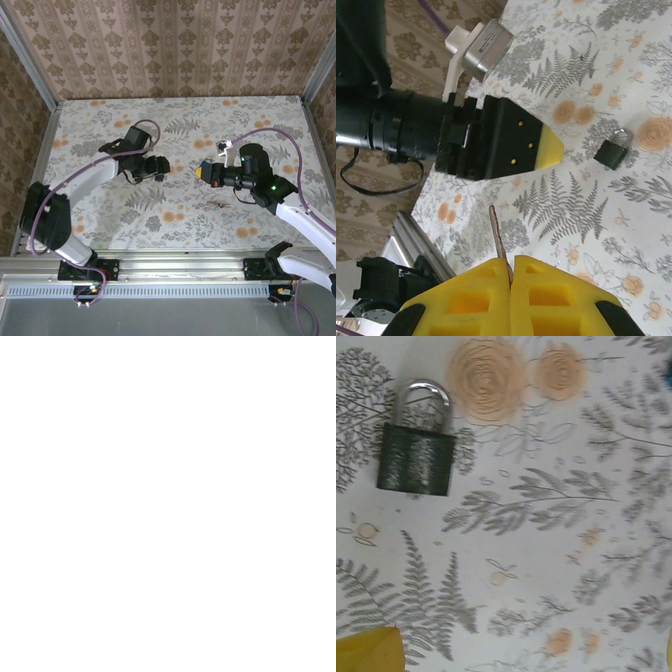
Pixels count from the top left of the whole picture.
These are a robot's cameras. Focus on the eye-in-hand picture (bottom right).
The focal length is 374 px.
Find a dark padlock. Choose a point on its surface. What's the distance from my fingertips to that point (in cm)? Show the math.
Where the fingertips would meet: at (535, 642), depth ≈ 9.4 cm
Dark padlock: at (417, 450), depth ≈ 16.2 cm
Forward = object depth − fingertip depth = 16.2 − 9.4 = 6.8 cm
Right of the fingertips ≈ -5.0 cm
Down from the fingertips ≈ -5.9 cm
Distance = √(forward² + right² + down²) = √(6.8² + (-5.0)² + (-5.9)²) = 10.3 cm
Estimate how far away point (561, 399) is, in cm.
20.3
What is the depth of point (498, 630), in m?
0.213
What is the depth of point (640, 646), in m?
0.273
